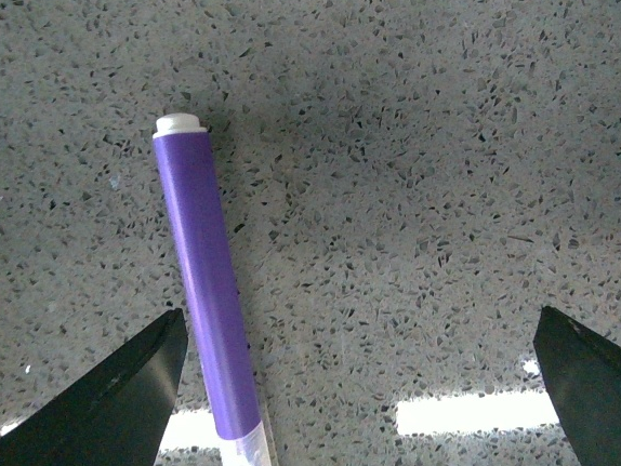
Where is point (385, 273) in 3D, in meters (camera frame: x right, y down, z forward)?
(0.024, 0.013, 0.137)

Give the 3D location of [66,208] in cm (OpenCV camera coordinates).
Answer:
(-7.6, -0.8, 13.4)

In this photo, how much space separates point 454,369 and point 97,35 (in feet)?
0.499

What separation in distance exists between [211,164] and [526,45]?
0.101 m

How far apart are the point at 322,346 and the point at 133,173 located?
0.264 feet

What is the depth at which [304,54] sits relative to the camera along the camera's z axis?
0.421 feet

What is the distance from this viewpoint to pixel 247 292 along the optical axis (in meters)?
0.138

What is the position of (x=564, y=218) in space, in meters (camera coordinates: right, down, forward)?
(0.081, -0.004, 0.135)

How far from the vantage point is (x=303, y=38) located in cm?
12.8

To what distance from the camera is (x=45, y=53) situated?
128mm

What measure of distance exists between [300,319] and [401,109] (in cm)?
7.3

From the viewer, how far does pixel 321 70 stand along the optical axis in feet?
0.423

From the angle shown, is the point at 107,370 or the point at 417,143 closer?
the point at 107,370

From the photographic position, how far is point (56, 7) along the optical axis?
0.127 m

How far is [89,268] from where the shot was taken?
0.136 m

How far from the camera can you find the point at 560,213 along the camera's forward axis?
13.5 cm

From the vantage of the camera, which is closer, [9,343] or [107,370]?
[107,370]

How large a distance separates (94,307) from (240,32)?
0.097 meters

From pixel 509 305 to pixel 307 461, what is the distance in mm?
84

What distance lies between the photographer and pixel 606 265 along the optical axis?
0.137 metres
